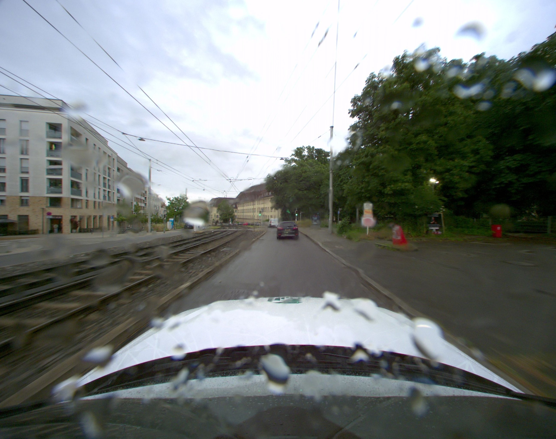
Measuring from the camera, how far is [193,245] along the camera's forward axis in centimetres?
1218

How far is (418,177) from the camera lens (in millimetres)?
15035

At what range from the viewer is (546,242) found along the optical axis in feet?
35.8

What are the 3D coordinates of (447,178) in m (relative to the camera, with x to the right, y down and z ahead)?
(10.98, -2.62, 13.78)

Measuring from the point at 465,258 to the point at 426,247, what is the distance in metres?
2.55

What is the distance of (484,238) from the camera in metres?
12.7

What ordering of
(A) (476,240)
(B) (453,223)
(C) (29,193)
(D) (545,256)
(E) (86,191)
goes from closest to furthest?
1. (D) (545,256)
2. (A) (476,240)
3. (B) (453,223)
4. (C) (29,193)
5. (E) (86,191)

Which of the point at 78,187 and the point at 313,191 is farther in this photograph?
the point at 313,191

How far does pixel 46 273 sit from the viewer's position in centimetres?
700

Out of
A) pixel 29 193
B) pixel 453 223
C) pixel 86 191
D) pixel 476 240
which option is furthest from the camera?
pixel 86 191

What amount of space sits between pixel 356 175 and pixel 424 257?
11.1m

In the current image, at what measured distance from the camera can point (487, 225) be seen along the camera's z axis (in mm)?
14642

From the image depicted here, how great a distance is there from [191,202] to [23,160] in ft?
89.4

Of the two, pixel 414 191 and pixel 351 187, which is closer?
pixel 414 191

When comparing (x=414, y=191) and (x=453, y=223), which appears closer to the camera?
(x=414, y=191)

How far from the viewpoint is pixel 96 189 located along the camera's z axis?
43756 millimetres

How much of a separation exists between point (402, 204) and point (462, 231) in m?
5.13

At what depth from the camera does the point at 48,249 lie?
13.5m

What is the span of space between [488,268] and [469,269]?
482 millimetres

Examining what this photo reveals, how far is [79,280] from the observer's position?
5.61m

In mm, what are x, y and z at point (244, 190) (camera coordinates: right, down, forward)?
(-6724, -4827, 37182)

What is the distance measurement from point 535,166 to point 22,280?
25531 millimetres

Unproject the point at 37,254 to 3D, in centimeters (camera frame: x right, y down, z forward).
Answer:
(-1357, 198, 1155)
